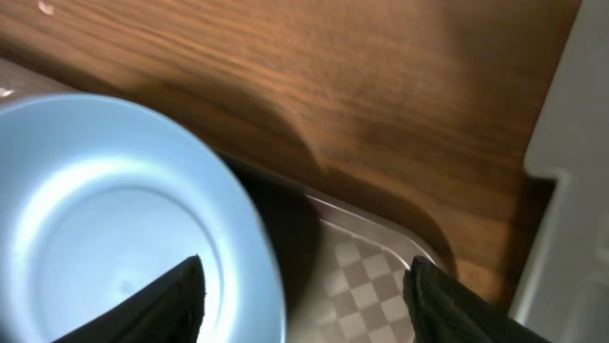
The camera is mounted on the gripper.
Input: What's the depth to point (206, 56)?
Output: 18.7 centimetres.
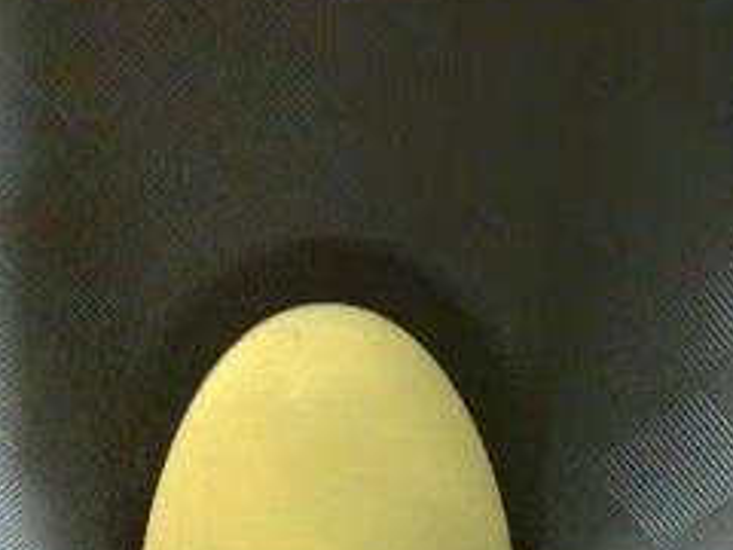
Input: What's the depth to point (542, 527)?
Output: 9.4 centimetres.
